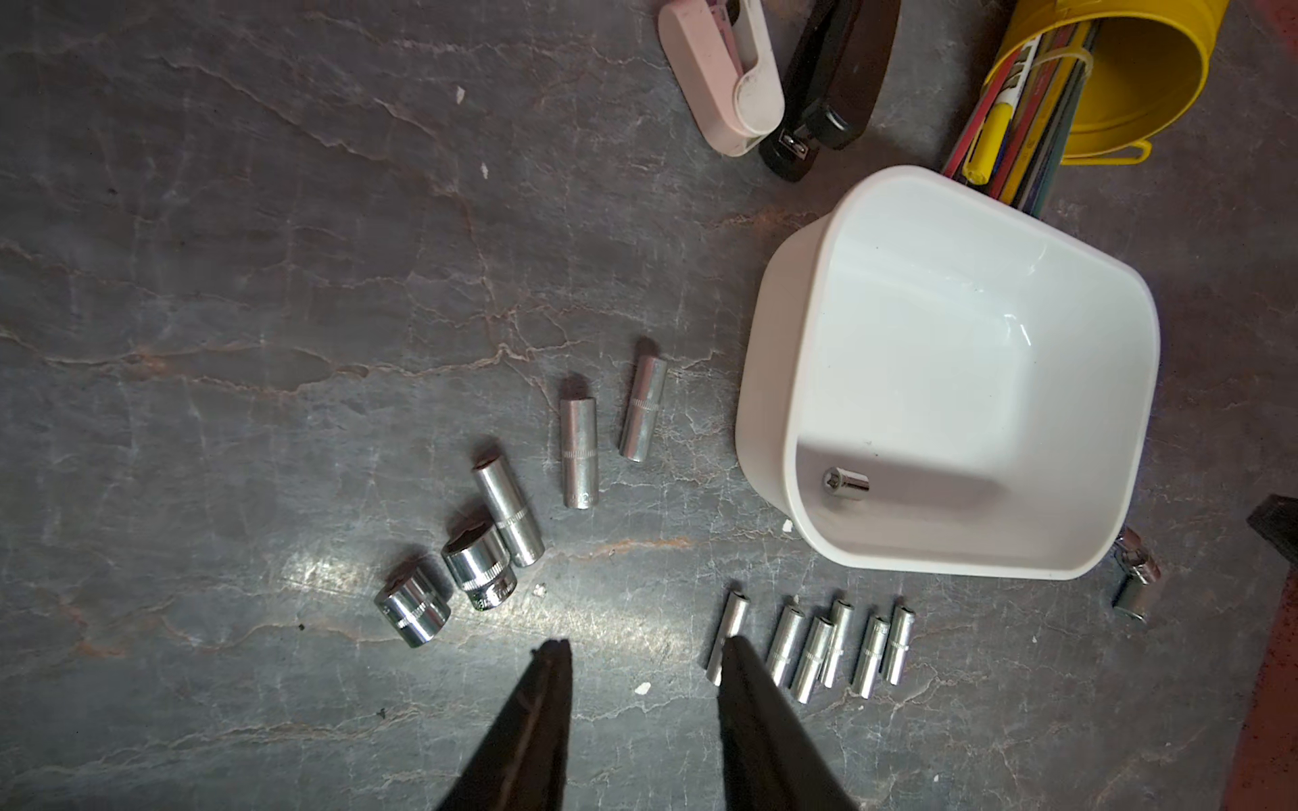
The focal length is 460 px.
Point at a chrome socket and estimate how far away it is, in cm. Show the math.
Position in the image: (520, 533)
Edge pixels: (485, 461), (534, 562)
Size in pixels = sqrt((534 - 485)^2 + (562 - 461)^2) = 112 px
Actual size: about 4.9 cm
Distance = focal length * actual size / size in pixels = 460 * 4.9 / 112 = 20.1 cm
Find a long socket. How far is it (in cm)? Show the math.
Position in the image: (737, 603)
Edge pixels: (713, 683), (740, 593)
Size in pixels = sqrt((740 - 713)^2 + (683 - 593)^2) = 94 px
Actual size: about 5.0 cm
Distance = focal length * actual size / size in pixels = 460 * 5.0 / 94 = 24.5 cm
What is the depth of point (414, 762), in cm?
21.1
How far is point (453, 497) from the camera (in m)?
0.207
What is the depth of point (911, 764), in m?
0.321
